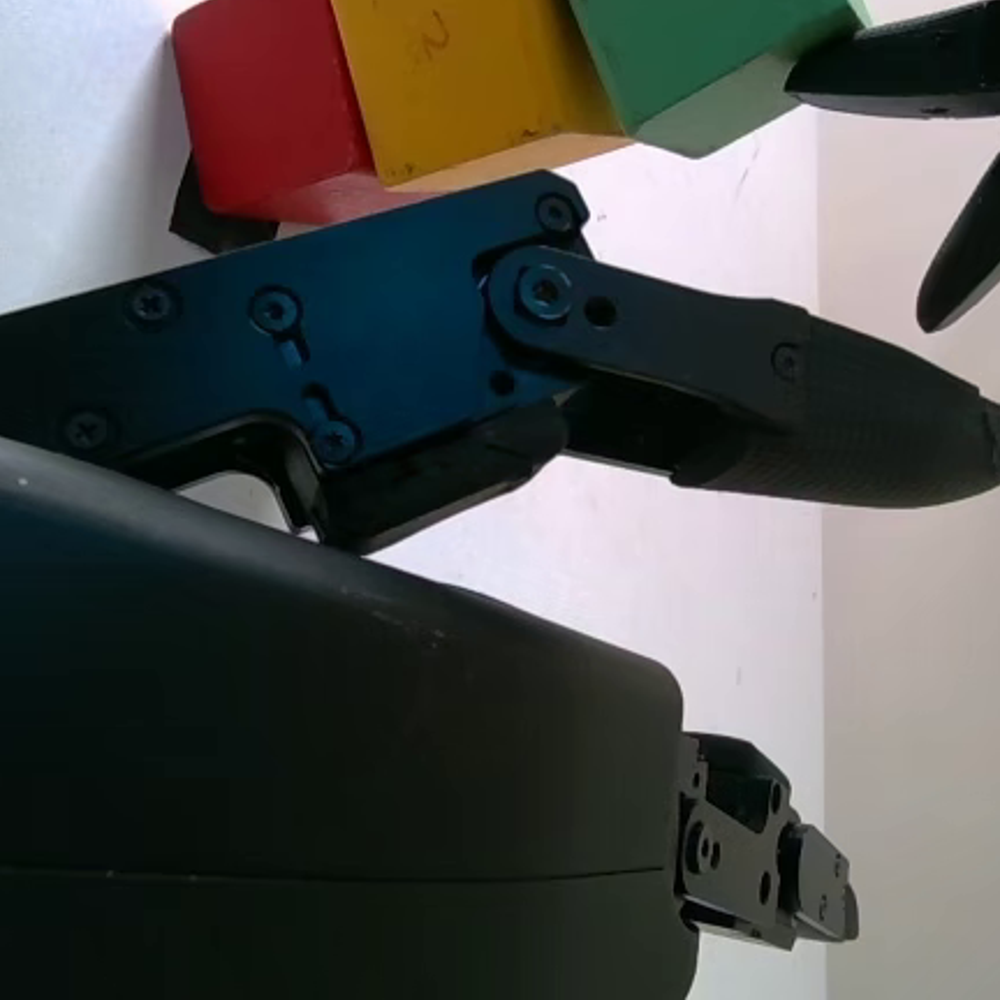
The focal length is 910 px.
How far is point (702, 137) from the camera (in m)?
0.208
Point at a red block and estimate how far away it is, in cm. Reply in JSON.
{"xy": [276, 130], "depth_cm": 20.6}
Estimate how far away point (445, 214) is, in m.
0.088
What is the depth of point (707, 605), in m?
0.483
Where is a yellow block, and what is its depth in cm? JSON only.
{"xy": [466, 52], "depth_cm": 18.4}
